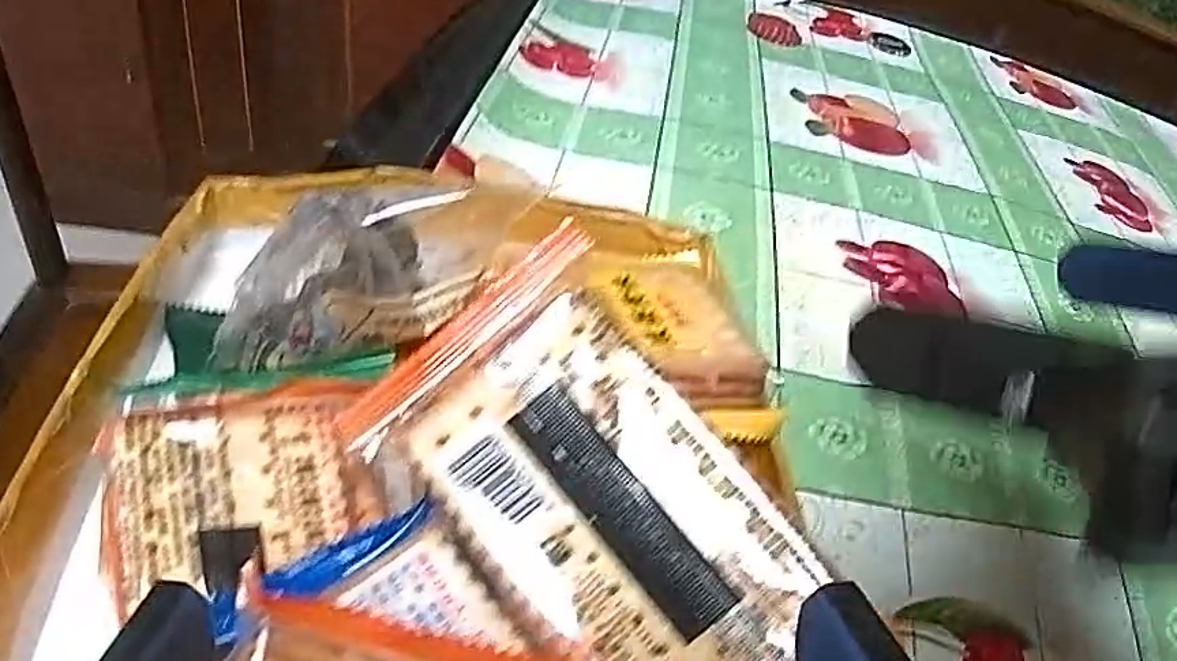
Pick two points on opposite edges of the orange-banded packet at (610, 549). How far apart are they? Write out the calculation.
True size ≈ 5.5 cm
Opposite edges: (521, 625), (729, 450)
Size in the image = √((729 − 521)² + (625 − 450)²) = 272 px
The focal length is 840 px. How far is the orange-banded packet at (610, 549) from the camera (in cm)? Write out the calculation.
Distance = focal length × true size ÷ size in the image = 840 × 5.5 ÷ 272 = 17.0 cm
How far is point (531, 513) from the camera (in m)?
0.169
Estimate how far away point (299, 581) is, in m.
0.158
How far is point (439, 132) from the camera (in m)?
0.391
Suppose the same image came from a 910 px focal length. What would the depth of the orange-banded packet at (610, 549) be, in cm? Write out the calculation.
Distance = focal length × true size ÷ size in the image = 910 × 5.5 ÷ 272 = 18.4 cm
